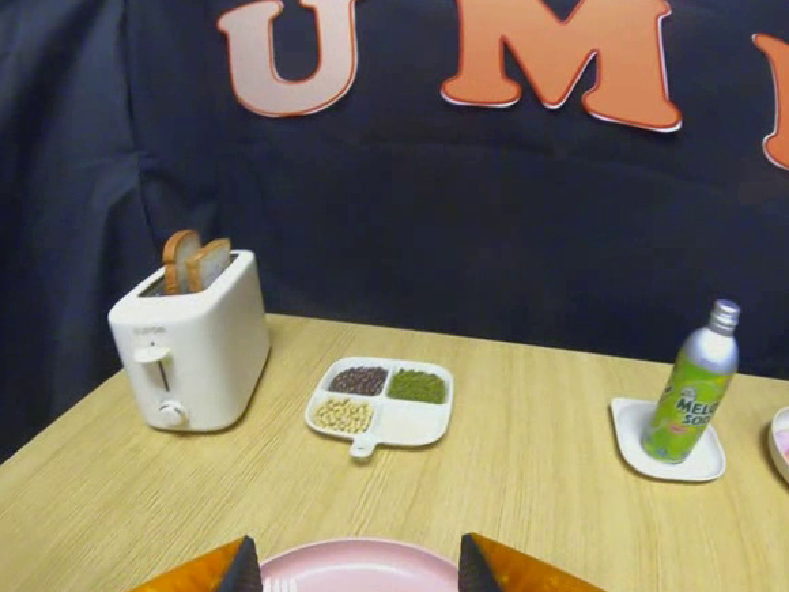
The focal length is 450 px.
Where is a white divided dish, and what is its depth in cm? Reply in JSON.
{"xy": [382, 400], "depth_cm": 50.9}
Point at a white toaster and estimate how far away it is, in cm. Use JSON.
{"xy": [192, 349], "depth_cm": 40.2}
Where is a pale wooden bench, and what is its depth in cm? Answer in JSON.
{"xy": [539, 468], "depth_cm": 40.4}
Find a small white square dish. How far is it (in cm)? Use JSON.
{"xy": [634, 434], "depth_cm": 42.6}
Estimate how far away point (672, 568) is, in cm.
26.9
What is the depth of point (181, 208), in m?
0.807
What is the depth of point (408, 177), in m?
0.632
